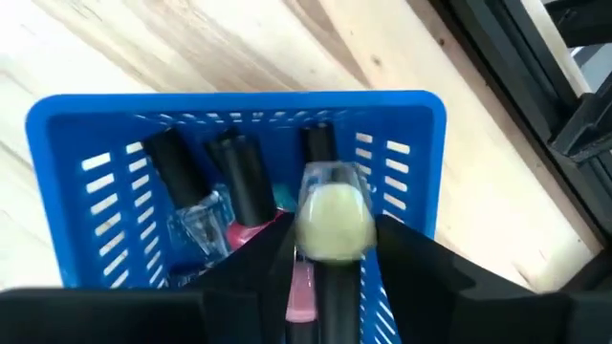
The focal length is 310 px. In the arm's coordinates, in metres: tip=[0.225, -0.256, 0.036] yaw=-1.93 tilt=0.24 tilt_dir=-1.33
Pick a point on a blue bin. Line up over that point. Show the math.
Blue bin: pixel (57, 192)
Where the gripper would land: (335, 225)
Error right in the picture ≈ -0.078 m
Error up in the picture ≈ 0.019 m
Picture right, in the arm's axes = (cos(yaw), sin(yaw)) = (cos(-1.93), sin(-1.93)) = (-0.352, -0.936)
Picture up, in the arm's axes = (-sin(yaw), cos(yaw)) = (0.936, -0.352)
Move = error right * picture right + error up * picture up = -0.078 * (-0.352, -0.936) + 0.019 * (0.936, -0.352) = (0.045, 0.066) m
Goal = tip + move = (0.225, -0.256) + (0.045, 0.066) = (0.270, -0.190) m
Length of the move = sqrt(0.045^2 + 0.066^2) = 0.080 m
Lined up already (within 0.02 m)? 0.080 >= 0.02, so no
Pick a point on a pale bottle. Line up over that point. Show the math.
Pale bottle: pixel (334, 219)
Where the gripper would land: (335, 225)
Error right in the picture ≈ -0.004 m
Error up in the picture ≈ 0.008 m
Picture right, in the arm's axes = (cos(yaw), sin(yaw)) = (cos(-1.93), sin(-1.93)) = (-0.352, -0.936)
Picture up, in the arm's axes = (-sin(yaw), cos(yaw)) = (0.936, -0.352)
Move = error right * picture right + error up * picture up = -0.004 * (-0.352, -0.936) + 0.008 * (0.936, -0.352) = (0.009, 0.001) m
Goal = tip + move = (0.225, -0.256) + (0.009, 0.001) = (0.234, -0.255) m
Length of the move = sqrt(0.009^2 + 0.001^2) = 0.009 m
Lined up already (within 0.02 m)? 0.009 < 0.02, so yes
